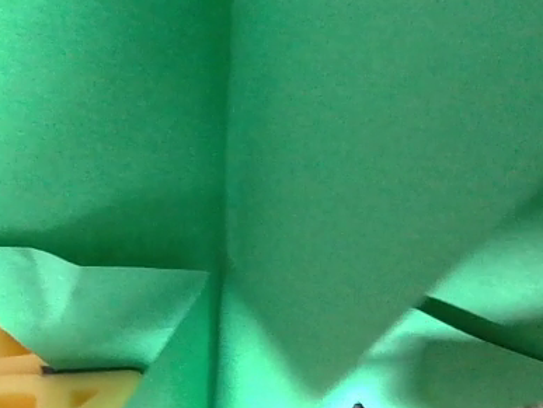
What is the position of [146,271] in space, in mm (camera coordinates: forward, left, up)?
(90, 21, -11)

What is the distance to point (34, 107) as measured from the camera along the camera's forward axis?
0.072 m

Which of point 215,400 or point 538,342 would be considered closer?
point 538,342

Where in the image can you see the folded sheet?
(313, 133)

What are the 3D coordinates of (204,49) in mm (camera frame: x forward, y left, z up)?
(79, 10, 22)

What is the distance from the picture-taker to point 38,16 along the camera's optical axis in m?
0.066

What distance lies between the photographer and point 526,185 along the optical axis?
7.1cm

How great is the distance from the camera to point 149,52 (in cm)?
7.4

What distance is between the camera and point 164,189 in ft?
0.279

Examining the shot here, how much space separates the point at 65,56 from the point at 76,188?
0.77 inches

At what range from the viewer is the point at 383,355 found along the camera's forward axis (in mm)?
92

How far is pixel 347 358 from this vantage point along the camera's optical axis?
3.48 inches

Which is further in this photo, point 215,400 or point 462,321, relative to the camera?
point 215,400

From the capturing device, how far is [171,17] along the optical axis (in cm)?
7.4

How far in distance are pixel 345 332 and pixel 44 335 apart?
54 millimetres

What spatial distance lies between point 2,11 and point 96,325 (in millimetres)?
56

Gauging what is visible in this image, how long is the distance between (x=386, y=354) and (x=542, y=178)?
0.037 m
